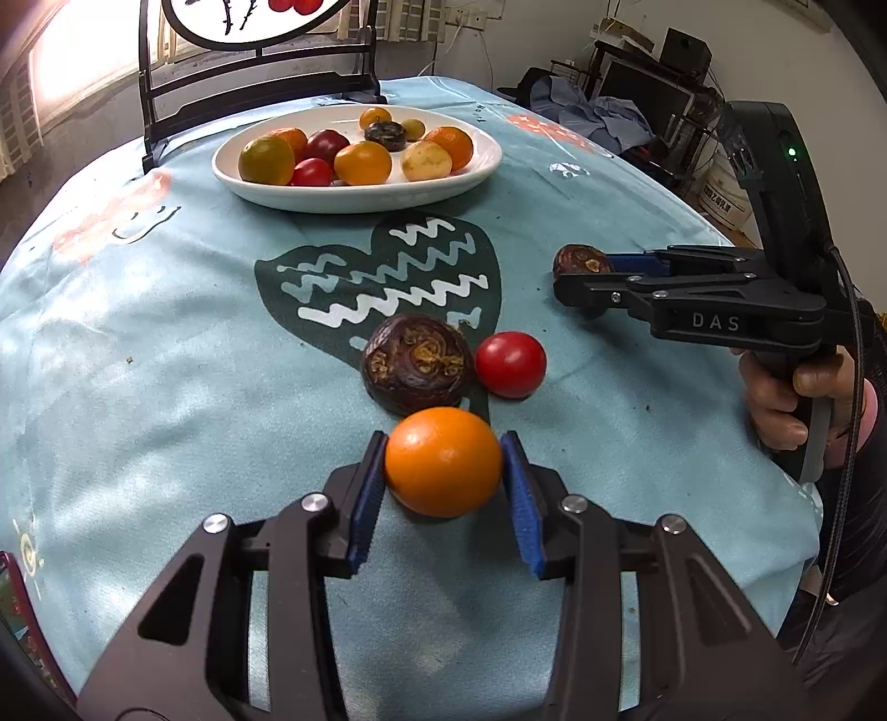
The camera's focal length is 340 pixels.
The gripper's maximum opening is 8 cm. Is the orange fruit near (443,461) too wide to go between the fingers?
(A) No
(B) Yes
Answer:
A
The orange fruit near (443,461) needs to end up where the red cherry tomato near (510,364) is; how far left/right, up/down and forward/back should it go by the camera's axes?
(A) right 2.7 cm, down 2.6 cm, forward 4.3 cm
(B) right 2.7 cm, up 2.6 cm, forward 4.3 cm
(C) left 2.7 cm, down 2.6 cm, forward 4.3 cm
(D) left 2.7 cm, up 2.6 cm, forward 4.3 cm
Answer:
B
